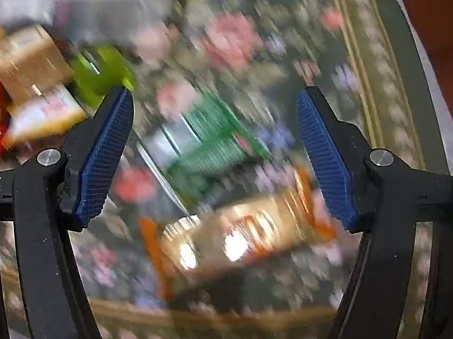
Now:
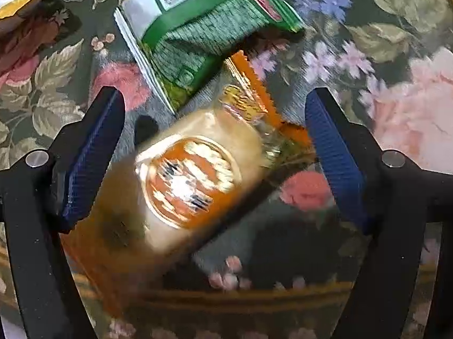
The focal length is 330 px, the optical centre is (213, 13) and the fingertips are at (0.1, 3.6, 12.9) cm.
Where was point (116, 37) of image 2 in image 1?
[138, 158]
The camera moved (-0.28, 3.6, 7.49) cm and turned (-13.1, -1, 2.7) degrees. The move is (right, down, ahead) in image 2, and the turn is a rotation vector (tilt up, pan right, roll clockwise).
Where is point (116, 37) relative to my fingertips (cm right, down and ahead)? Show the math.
In image 1: (138, 158)
Lens distortion: too large to triangulate
Estimated depth: about 15.3 cm
Right of the camera: about -4.7 cm
Down from the camera: about 1.2 cm
From the fingertips = (right, down, depth) - fingertips = (-4.7, 1.2, 15.3) - (0.1, 3.6, 12.9) = (-4.8, -2.4, 2.4) cm
Would closing now pinch that exact spot? no
